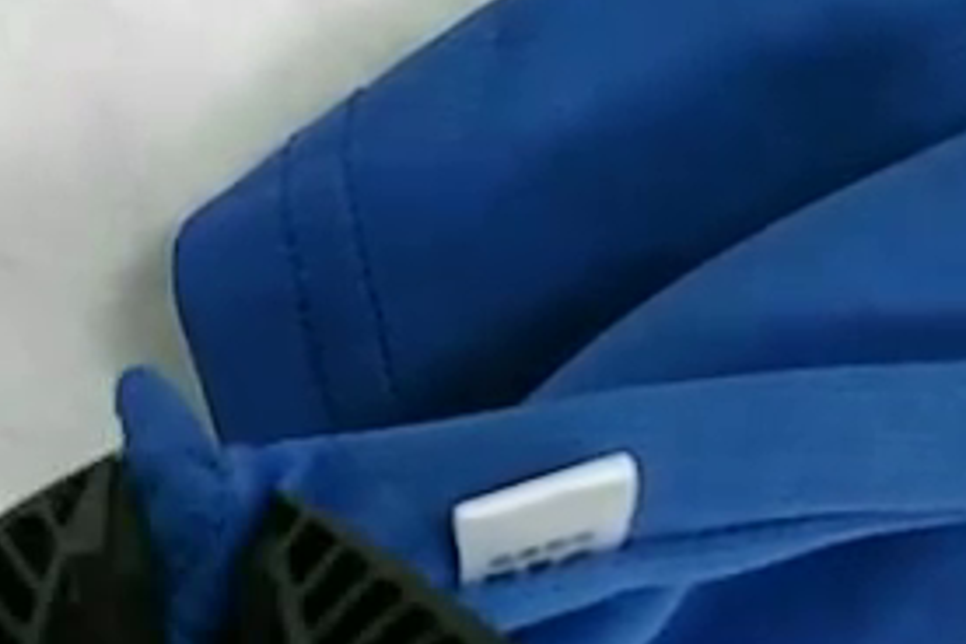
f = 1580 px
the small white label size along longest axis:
1.7 cm
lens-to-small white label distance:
14.0 cm
